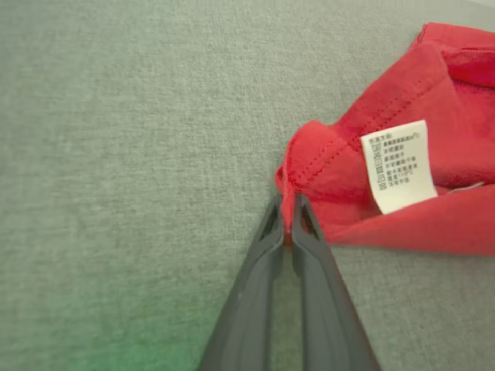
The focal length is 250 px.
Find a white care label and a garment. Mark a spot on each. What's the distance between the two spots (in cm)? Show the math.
White care label: at (398, 166), depth: about 9.4 cm
Garment: at (470, 153), depth: about 11.3 cm
Offset across the image: about 4.3 cm
Depth offset = 11.3 - 9.4 = 1.9 cm
Distance = sqrt(offset across the image^2 + depth offset^2) = sqrt(4.3^2 + 1.9^2) = 4.7 cm
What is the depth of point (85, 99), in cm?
10.0
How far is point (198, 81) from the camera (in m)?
0.116
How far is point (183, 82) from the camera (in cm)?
11.4
